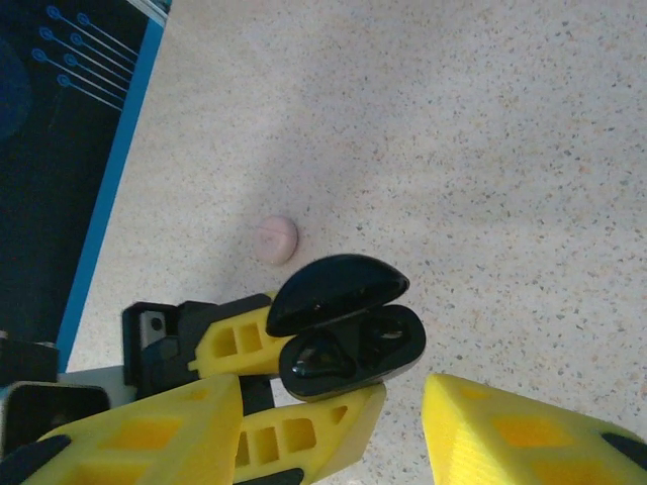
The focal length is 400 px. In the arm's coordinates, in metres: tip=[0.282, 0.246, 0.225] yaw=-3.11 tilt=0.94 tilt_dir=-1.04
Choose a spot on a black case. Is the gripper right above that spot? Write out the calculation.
Black case: pixel (354, 344)
Going straight down, the gripper lands at: (506, 384)
Error right in the picture ≈ -0.010 m
Error up in the picture ≈ 0.014 m
Picture right, in the arm's axes = (cos(yaw), sin(yaw)) = (cos(-3.11), sin(-3.11)) = (-1.000, -0.032)
Picture up, in the arm's axes = (-sin(yaw), cos(yaw)) = (0.032, -1.000)
Move = error right × picture right + error up × picture up = -0.010 × (-1.000, -0.032) + 0.014 × (0.032, -1.000) = (0.010, -0.014) m
New position = tip + move = (0.282, 0.246) + (0.010, -0.014) = (0.292, 0.232) m
Length of the move = √(0.010² + (-0.014)²) = 0.017 m
Lined up (within 0.02 m)? 0.017 < 0.02, so yes
